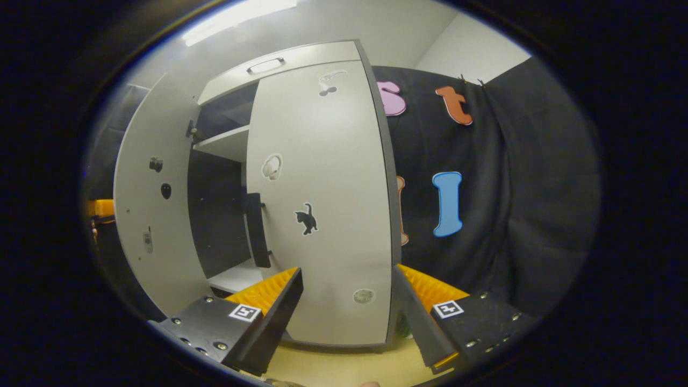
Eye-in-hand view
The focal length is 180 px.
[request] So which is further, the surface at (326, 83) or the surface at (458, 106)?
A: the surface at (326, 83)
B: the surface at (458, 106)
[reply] B
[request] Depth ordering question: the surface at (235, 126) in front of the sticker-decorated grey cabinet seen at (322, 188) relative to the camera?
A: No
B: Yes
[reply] A
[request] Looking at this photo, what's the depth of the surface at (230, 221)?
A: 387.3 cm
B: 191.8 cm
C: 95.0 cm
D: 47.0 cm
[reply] D
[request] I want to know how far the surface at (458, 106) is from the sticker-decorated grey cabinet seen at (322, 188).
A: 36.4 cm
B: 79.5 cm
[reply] B
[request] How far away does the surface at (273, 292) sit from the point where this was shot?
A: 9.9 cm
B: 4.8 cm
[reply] A
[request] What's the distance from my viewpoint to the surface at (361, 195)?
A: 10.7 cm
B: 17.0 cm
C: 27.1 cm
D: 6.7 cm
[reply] C
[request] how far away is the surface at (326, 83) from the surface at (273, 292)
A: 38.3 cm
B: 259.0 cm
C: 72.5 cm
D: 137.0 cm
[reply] A
